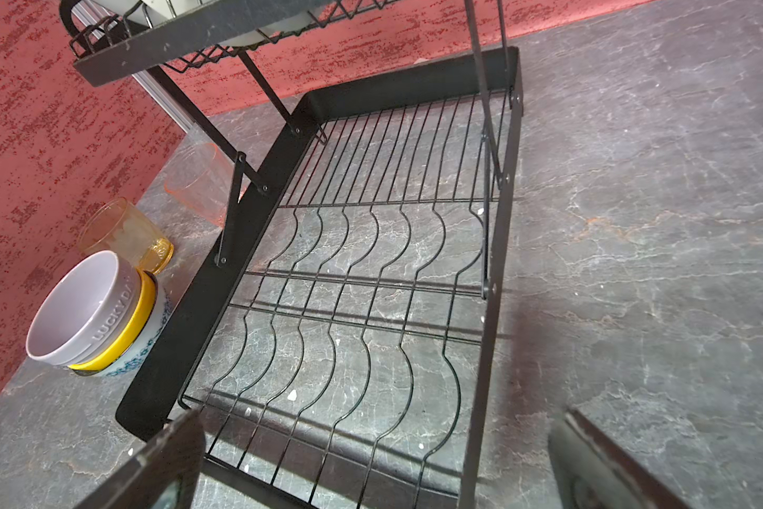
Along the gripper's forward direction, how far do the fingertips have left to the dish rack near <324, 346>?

About 188 mm

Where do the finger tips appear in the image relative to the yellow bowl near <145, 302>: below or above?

Below

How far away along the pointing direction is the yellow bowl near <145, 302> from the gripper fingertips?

About 247 mm

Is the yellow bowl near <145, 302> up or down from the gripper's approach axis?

Down

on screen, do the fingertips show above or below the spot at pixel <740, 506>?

Above

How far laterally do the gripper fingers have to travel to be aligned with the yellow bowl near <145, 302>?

Left by 240 mm

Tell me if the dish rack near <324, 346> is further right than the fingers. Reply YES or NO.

NO

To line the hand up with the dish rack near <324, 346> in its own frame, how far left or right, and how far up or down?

Left by 42 mm, then down by 153 mm

